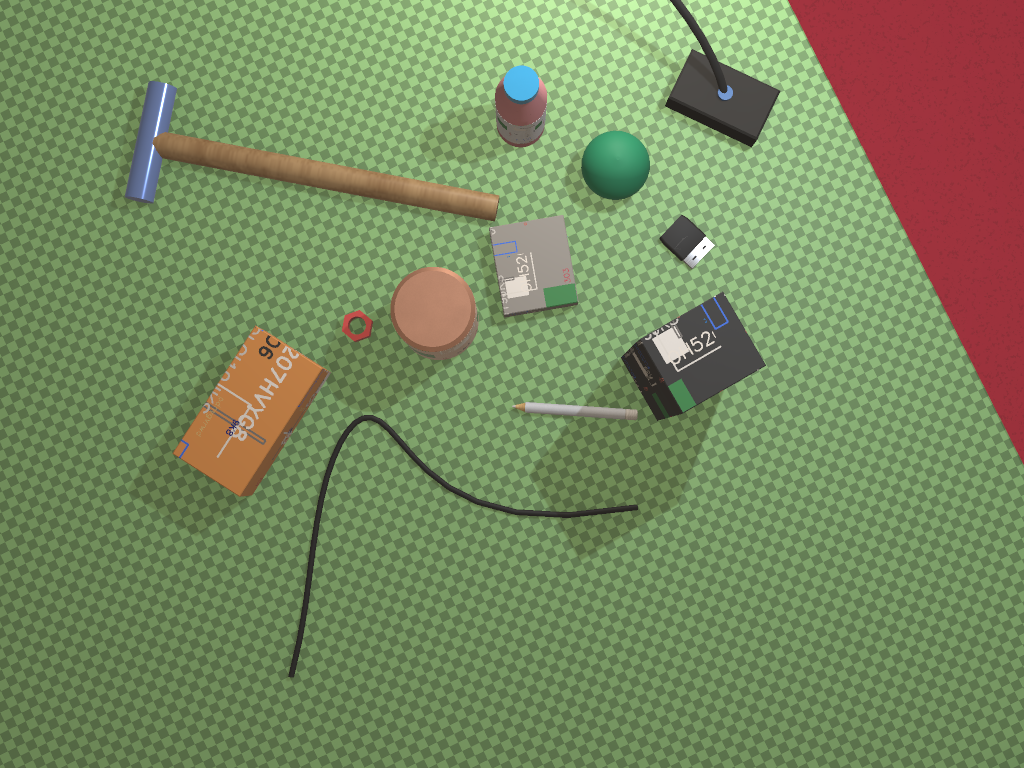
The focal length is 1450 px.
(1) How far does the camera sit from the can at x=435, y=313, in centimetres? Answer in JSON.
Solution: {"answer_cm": 125}
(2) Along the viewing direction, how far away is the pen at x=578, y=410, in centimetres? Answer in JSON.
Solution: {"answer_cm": 134}
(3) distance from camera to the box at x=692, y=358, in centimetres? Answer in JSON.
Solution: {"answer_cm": 115}
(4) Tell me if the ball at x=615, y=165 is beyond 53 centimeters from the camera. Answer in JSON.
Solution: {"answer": true}
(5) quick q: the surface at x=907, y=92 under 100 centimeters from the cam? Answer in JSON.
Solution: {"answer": false}
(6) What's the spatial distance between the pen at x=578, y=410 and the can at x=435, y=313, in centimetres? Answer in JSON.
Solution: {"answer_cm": 18}
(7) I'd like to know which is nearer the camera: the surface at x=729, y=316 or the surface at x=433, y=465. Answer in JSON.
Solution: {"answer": "surface at x=729, y=316"}
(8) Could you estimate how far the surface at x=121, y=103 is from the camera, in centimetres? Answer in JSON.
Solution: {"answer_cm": 137}
